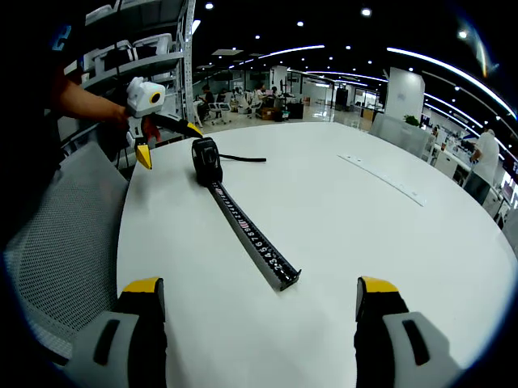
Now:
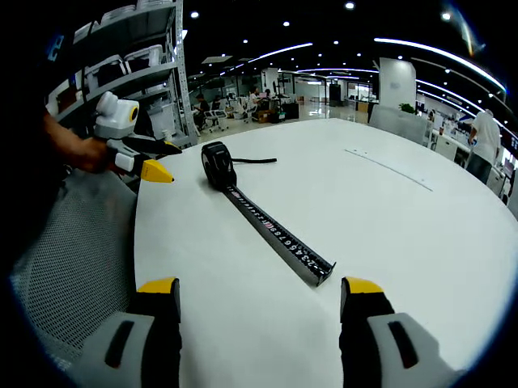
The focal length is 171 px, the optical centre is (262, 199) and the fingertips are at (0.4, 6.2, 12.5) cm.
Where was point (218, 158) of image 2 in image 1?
[205, 153]
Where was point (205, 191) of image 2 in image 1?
[191, 186]
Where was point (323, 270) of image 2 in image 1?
[289, 276]
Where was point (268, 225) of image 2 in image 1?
[243, 224]
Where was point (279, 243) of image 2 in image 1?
[250, 244]
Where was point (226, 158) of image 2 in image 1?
[213, 155]
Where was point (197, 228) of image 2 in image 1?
[178, 221]
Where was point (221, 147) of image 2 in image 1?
[210, 143]
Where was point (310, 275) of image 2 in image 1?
[275, 279]
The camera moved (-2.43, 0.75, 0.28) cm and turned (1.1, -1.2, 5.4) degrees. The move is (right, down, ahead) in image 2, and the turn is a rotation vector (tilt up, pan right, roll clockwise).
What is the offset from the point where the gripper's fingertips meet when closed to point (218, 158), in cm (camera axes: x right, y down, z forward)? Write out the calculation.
Same point in image 1: (205, 153)
Lens distortion: too large to triangulate
Depth ≈ 29.9 cm
Right of the camera ≈ -8.0 cm
Down from the camera ≈ -7.6 cm
Offset = (right, down, depth) − fingertips = (-8.0, -7.6, 29.9) − (0.4, 6.2, 12.5) = (-8.4, -13.8, 17.4) cm
Would the fingertips close on that exact spot? no
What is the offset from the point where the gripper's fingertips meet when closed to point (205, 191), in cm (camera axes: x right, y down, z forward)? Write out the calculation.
Same point in image 1: (191, 186)
Lens distortion: too large to triangulate
Depth ≈ 33.0 cm
Right of the camera ≈ -11.4 cm
Down from the camera ≈ -1.6 cm
Offset = (right, down, depth) − fingertips = (-11.4, -1.6, 33.0) − (0.4, 6.2, 12.5) = (-11.8, -7.8, 20.5) cm
Would the fingertips close on that exact spot? no
